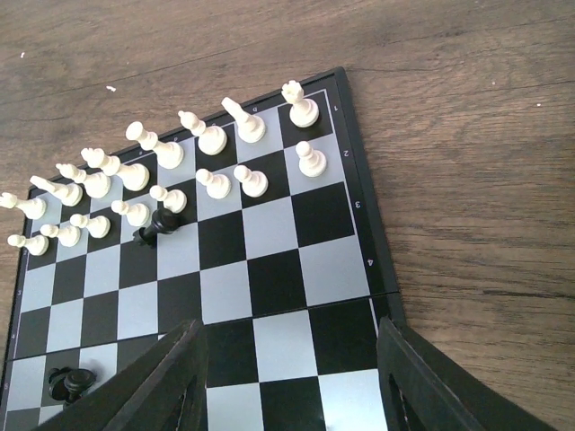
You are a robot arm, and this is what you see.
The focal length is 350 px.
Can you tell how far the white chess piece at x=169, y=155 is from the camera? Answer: I'd estimate 23.7cm.
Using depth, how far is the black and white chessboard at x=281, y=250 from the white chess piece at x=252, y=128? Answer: My estimate is 7.8cm.
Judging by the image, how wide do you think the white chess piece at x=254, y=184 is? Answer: 1.4cm
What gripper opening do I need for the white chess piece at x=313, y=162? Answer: My estimate is 1.4cm.
